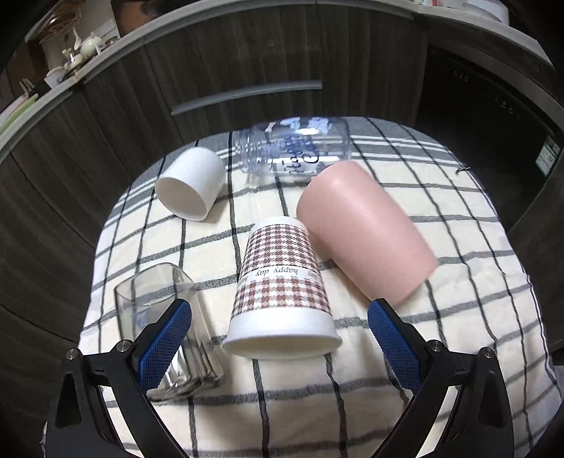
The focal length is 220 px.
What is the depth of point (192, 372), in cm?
10.6
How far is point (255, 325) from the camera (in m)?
0.102
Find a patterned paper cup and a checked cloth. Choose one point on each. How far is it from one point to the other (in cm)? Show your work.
Patterned paper cup: pixel (281, 319), depth: about 10.2 cm
Checked cloth: pixel (331, 406), depth: about 12.2 cm
Offset across the image: about 9.3 cm
Depth offset = 12.2 - 10.2 = 2.0 cm
Distance = sqrt(offset across the image^2 + depth offset^2) = sqrt(9.3^2 + 2.0^2) = 9.5 cm
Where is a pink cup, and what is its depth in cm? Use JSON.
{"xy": [351, 218], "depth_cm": 14.2}
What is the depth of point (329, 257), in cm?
19.3
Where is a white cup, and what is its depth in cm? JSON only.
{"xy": [189, 186], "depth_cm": 19.0}
